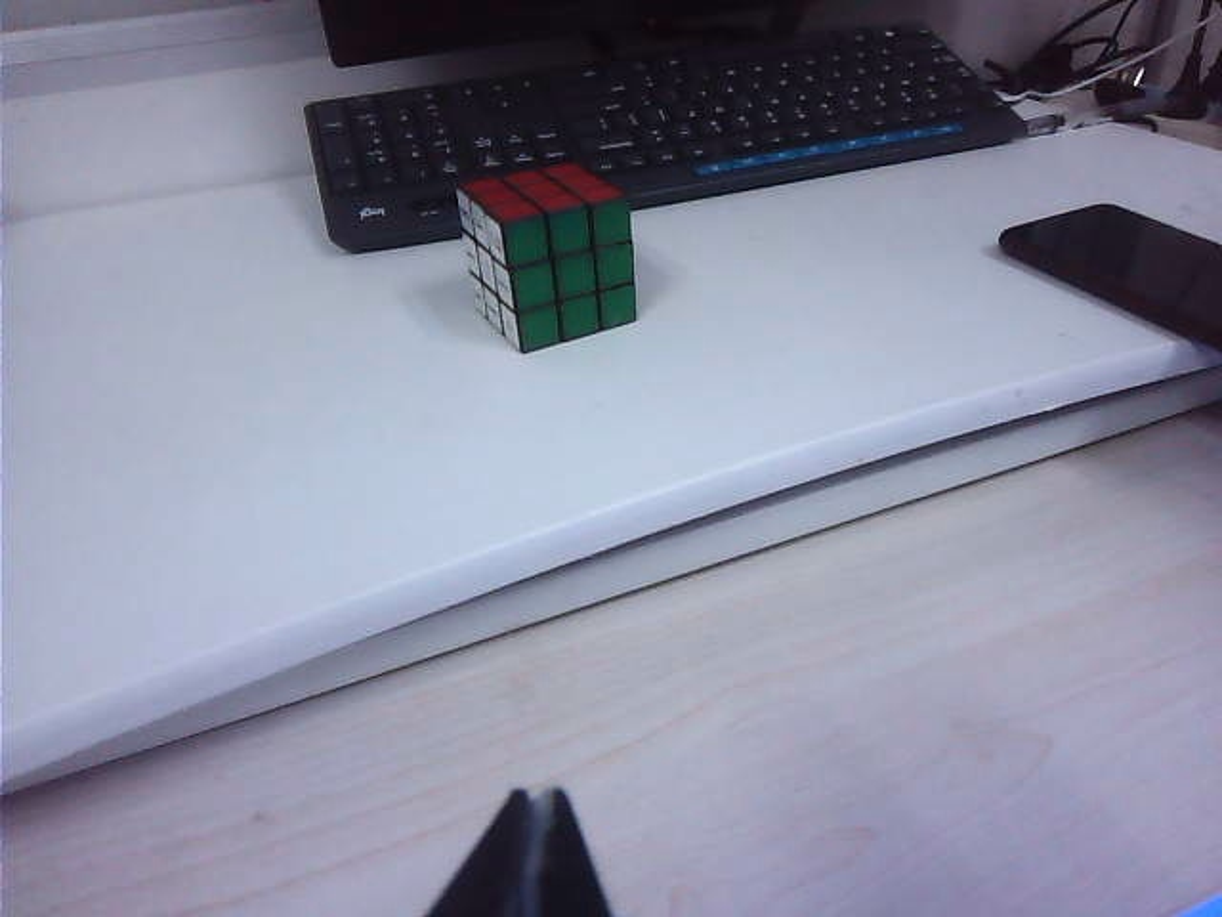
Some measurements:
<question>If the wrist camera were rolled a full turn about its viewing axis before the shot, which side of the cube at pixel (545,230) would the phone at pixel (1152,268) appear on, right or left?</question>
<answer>right</answer>
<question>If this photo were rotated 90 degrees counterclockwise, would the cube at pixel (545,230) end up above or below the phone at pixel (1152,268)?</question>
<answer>below</answer>
